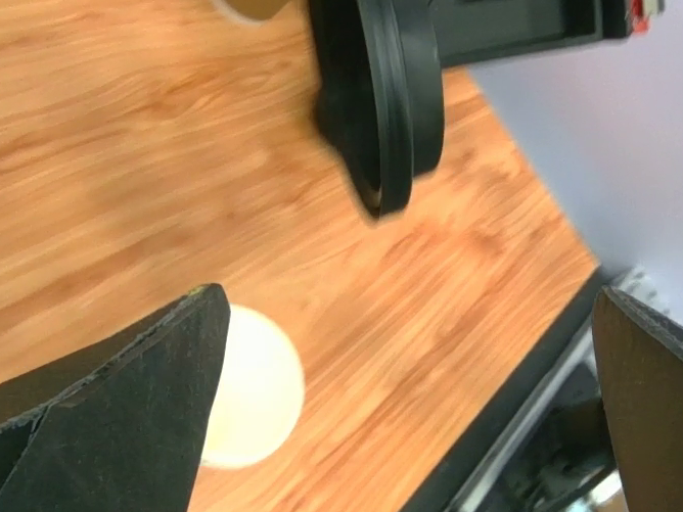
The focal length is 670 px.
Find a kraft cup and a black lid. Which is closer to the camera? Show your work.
Kraft cup: pixel (261, 384), depth: about 38.1 cm
Black lid: pixel (374, 35), depth: about 15.4 cm
Comparison: 15.4 < 38.1
Closer to the camera: black lid
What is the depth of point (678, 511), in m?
0.101
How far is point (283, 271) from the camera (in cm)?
53.2
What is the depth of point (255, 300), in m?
0.504
